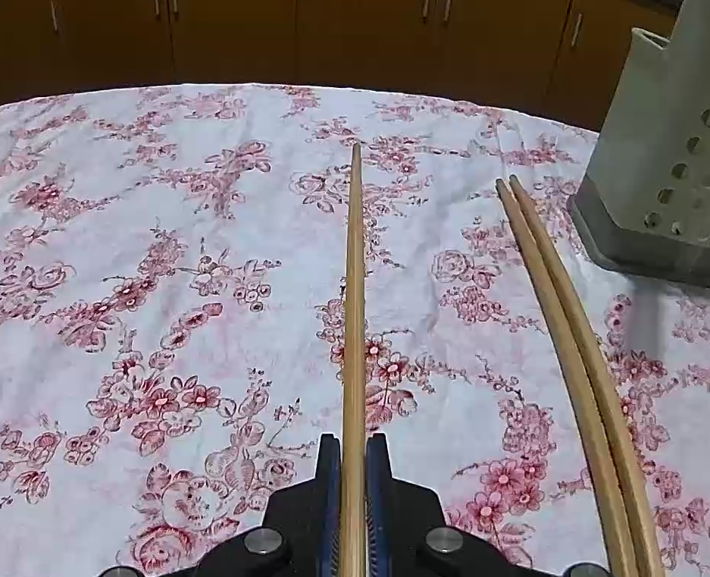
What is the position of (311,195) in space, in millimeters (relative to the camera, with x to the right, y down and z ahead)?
(-20, -43, 214)

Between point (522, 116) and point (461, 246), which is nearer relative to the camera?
point (461, 246)

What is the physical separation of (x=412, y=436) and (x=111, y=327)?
4.34 inches

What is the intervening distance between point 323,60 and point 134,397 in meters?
1.312

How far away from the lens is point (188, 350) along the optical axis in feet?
0.486

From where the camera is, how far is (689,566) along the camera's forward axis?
0.337 ft

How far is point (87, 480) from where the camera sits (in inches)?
4.40

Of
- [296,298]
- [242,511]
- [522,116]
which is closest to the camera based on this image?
[242,511]

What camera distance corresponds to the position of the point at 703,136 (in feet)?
0.479

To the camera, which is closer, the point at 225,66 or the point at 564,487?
the point at 564,487

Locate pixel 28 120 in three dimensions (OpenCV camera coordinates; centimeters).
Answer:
(-24.4, -13.3, 27.4)

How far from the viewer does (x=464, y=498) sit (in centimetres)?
12.1

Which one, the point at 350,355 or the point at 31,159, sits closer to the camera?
the point at 350,355

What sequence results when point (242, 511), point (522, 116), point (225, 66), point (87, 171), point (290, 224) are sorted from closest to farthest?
point (242, 511) → point (290, 224) → point (87, 171) → point (522, 116) → point (225, 66)

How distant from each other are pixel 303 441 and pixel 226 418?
0.024m

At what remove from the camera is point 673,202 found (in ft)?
0.569

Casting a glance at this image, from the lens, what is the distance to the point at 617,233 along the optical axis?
19.2cm

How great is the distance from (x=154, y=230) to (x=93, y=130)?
0.433ft

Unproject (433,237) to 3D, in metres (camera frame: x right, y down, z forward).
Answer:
(0.034, -0.022, 0.201)

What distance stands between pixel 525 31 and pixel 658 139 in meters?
1.244

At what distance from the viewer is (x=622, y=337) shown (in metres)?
0.170

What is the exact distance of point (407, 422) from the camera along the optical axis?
137 millimetres

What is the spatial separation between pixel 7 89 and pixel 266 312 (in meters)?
1.781
